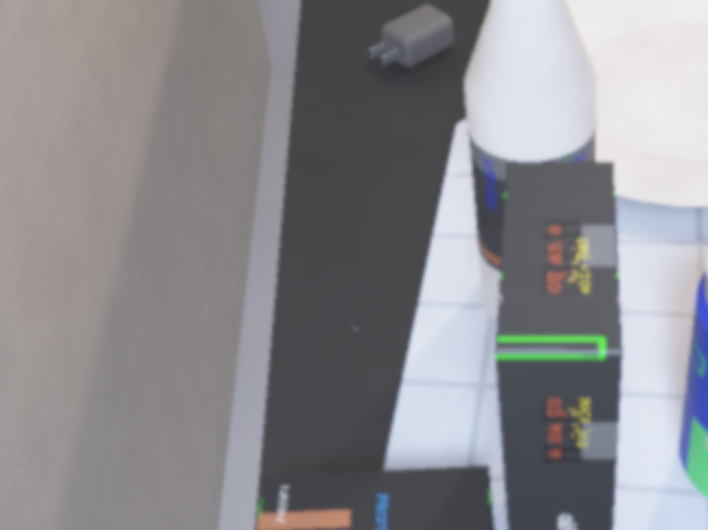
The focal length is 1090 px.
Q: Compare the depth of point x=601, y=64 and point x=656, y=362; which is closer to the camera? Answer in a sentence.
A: I'd say point x=656, y=362.
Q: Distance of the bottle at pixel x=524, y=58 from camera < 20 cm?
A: No
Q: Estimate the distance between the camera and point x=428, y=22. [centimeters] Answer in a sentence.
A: Its depth is about 75 cm.
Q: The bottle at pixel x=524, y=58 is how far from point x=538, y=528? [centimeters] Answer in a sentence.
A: I get 20 cm.
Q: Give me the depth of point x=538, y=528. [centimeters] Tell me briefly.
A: 38 cm from the camera.
